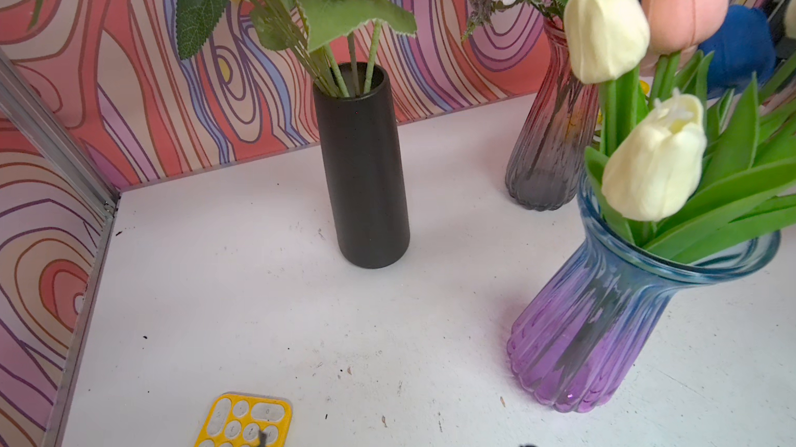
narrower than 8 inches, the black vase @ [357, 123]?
yes
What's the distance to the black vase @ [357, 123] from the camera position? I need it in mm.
315 millimetres
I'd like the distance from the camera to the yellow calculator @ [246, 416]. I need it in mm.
358 millimetres
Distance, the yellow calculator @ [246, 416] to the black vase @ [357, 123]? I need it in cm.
29.2 centimetres
